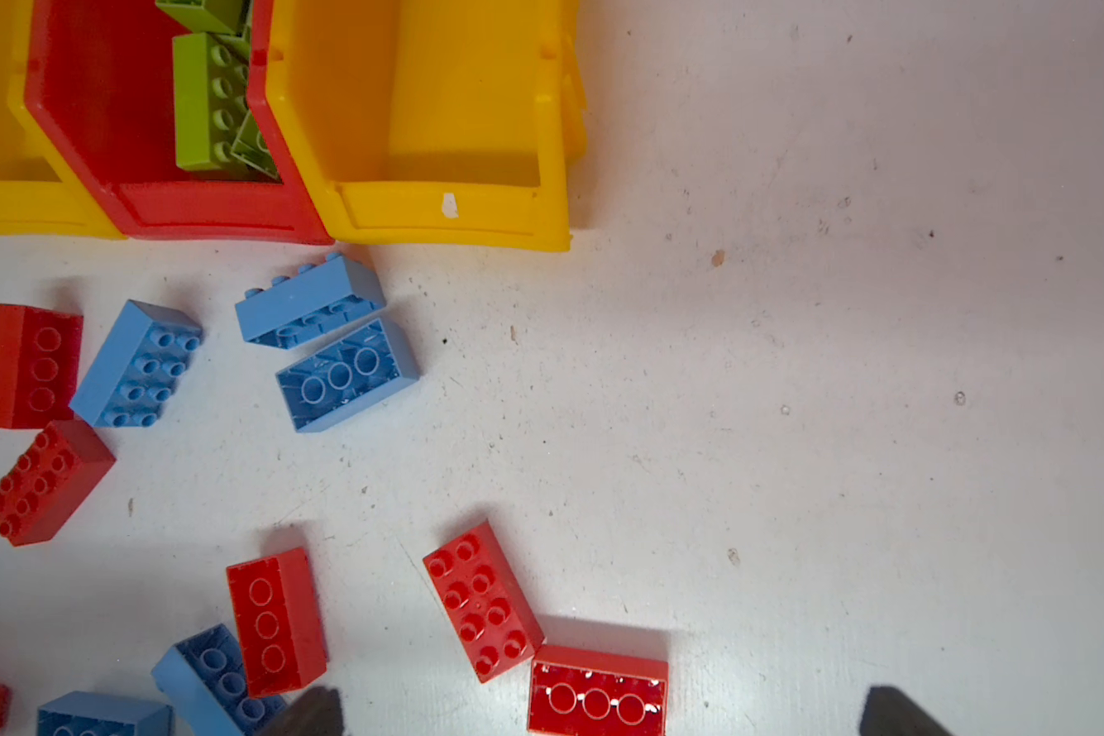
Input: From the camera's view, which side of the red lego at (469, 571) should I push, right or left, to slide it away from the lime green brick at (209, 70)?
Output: left
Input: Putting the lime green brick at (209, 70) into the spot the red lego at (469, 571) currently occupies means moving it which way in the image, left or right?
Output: right
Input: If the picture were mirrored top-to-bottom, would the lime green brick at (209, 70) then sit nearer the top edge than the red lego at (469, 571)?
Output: no
